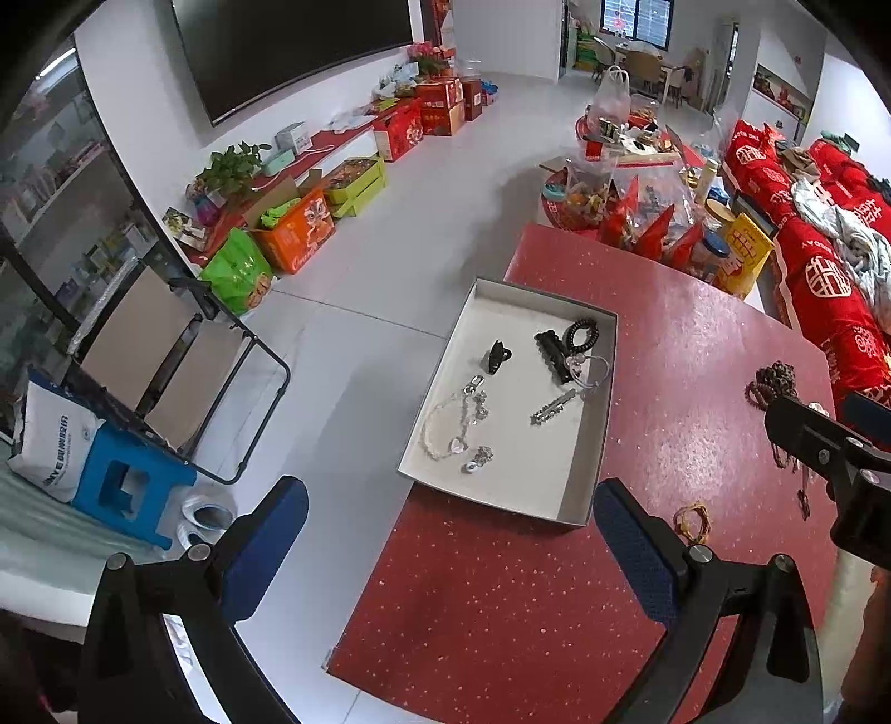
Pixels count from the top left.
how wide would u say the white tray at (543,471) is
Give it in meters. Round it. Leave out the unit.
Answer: 0.22
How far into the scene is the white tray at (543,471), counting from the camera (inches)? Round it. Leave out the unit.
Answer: 15
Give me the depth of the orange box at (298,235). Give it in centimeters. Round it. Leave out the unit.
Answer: 128
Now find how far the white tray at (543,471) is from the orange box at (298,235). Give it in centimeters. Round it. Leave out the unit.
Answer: 139
